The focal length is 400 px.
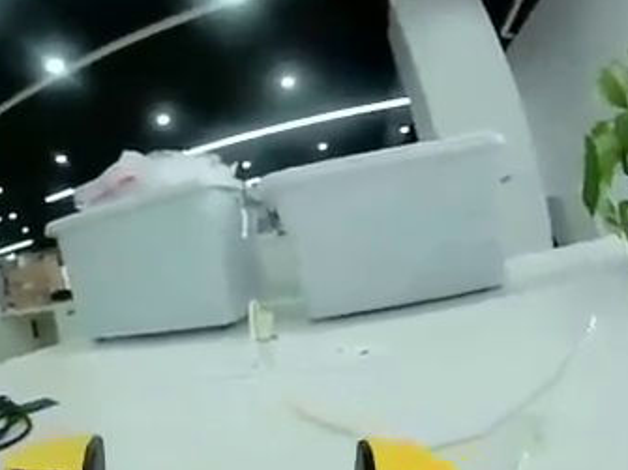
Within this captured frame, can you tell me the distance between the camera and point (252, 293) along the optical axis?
81.1 cm

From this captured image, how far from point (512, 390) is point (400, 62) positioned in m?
3.37

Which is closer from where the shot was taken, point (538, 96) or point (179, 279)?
point (179, 279)

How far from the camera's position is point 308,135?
17.660 ft

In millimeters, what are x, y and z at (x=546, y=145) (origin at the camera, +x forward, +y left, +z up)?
(3570, -2470, 936)

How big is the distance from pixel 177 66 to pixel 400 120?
3041 millimetres

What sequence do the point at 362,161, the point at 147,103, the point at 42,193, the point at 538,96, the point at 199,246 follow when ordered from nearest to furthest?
the point at 362,161 < the point at 199,246 < the point at 538,96 < the point at 147,103 < the point at 42,193

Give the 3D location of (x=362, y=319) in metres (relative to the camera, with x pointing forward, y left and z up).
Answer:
(0.602, -0.078, -0.129)

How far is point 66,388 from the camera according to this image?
0.40m

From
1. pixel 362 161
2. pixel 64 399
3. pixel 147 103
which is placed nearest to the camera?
pixel 64 399

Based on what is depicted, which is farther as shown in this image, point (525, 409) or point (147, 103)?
point (147, 103)

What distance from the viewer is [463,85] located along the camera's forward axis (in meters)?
2.61

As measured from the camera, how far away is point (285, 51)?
12.266 feet

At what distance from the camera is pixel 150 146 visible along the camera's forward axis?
481.4 centimetres

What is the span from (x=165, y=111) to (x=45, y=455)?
4.74 m

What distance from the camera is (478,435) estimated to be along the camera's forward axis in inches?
7.66

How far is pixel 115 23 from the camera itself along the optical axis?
2.58m

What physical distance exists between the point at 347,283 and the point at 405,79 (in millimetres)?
2993

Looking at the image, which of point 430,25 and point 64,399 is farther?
point 430,25

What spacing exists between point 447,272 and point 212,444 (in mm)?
468

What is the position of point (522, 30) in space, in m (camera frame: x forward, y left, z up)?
(3.400, -2.314, 2.138)

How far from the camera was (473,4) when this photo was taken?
2.62m

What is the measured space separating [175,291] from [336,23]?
138.73 inches
